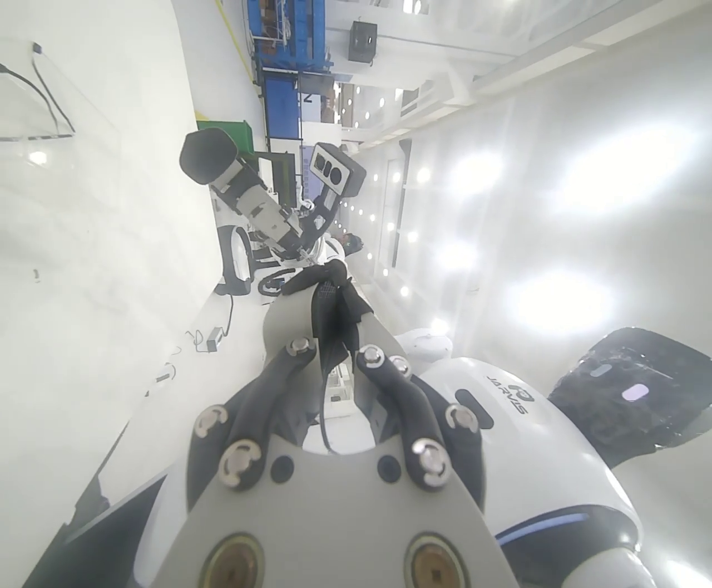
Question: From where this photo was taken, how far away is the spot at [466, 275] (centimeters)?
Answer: 515 centimeters

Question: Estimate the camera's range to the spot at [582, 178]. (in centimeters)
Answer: 366 centimeters

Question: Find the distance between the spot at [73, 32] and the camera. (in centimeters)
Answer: 27 centimeters

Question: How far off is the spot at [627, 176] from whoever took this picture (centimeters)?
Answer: 331 centimeters

